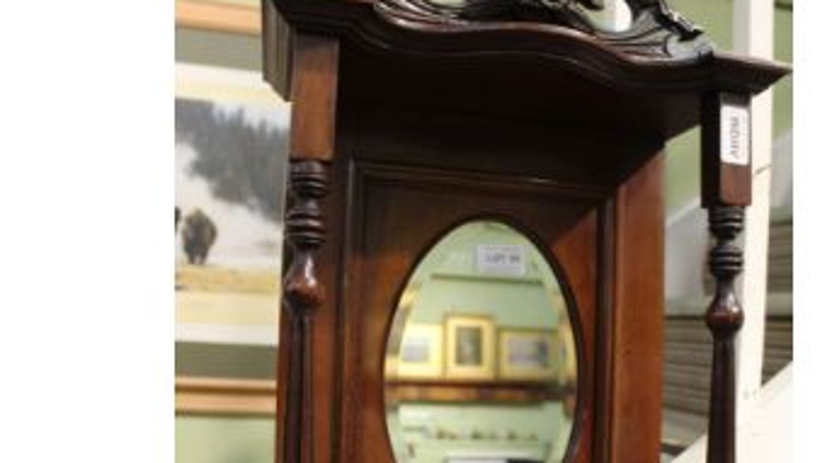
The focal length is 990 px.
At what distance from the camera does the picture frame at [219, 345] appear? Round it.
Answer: Somewhere near 123 centimetres.
